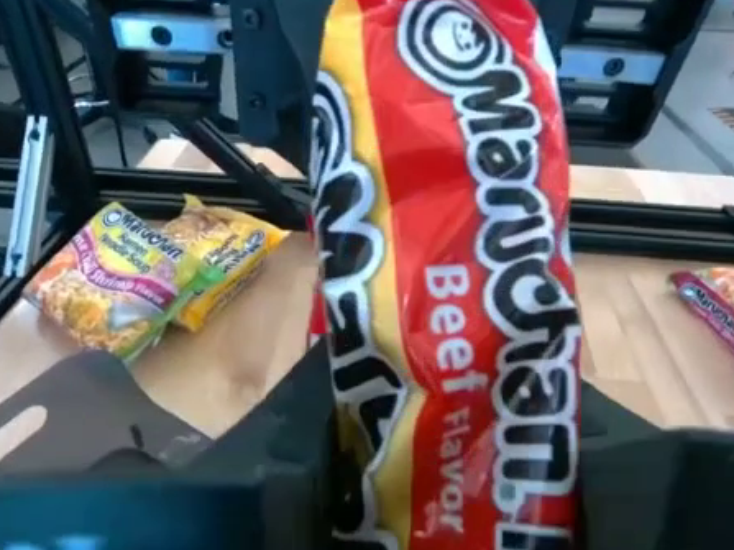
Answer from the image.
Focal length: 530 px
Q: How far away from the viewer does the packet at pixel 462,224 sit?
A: Close to 6.9 centimetres.
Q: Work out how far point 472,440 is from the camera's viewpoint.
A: 6.5 centimetres from the camera.
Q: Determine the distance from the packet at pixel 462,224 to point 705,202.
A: About 64.1 centimetres, straight-line.
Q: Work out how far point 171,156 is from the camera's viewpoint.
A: It's about 64.0 centimetres away.
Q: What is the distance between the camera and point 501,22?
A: Close to 7.4 centimetres.
